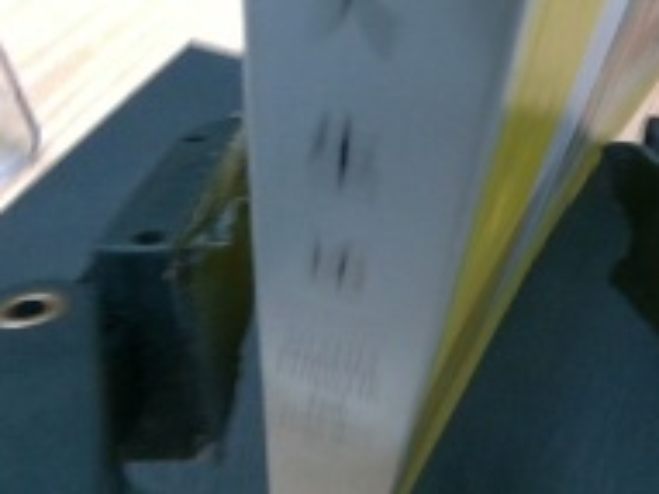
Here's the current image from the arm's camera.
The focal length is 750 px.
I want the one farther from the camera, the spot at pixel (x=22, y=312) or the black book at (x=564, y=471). The black book at (x=564, y=471)
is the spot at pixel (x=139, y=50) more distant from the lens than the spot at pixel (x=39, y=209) Yep
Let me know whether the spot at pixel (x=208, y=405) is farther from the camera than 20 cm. Nope
